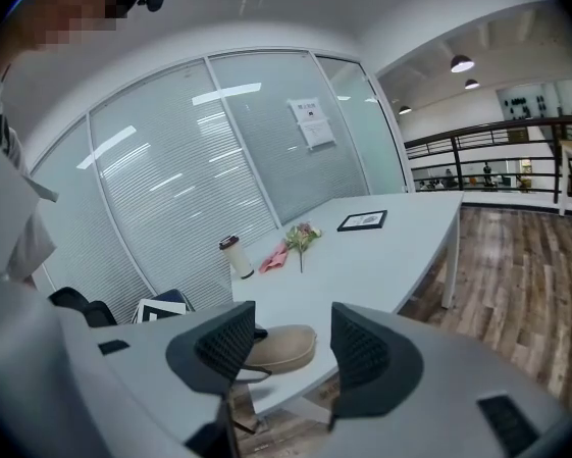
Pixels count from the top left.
- How far is the spot at (275, 102) from where the picture was taken?
1) 1085 mm
2) 1676 mm
- 1
- The spot at (335, 185) or the case seen at (281, 350): which one is farther away from the camera?
1) the case seen at (281, 350)
2) the spot at (335, 185)
- 2
- Give me the difference in range between the spot at (400, 185) and the spot at (324, 213), the first being farther.
1) 1090 mm
2) 534 mm
3) 763 mm
4) 1558 mm
- 3
